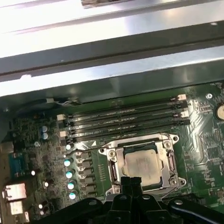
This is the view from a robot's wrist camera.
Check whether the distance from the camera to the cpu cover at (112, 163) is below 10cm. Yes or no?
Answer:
No
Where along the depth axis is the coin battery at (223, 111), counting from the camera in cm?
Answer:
The z-distance from the camera to the coin battery at (223, 111) is 22.3cm.
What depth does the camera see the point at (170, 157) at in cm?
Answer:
The distance from the camera to the point at (170, 157) is 22.5cm.
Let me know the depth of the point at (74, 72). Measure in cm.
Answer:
The point at (74, 72) lies at roughly 9.1cm from the camera.
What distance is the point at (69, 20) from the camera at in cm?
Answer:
The picture puts the point at (69, 20) at a depth of 27.2cm.
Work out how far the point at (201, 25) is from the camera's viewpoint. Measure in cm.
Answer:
The point at (201, 25) lies at roughly 8.7cm from the camera.
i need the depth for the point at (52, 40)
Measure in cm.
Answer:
The point at (52, 40) is at a depth of 27.2cm.
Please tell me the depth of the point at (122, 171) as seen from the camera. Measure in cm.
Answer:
Measured from the camera, the point at (122, 171) is 22.7cm away.
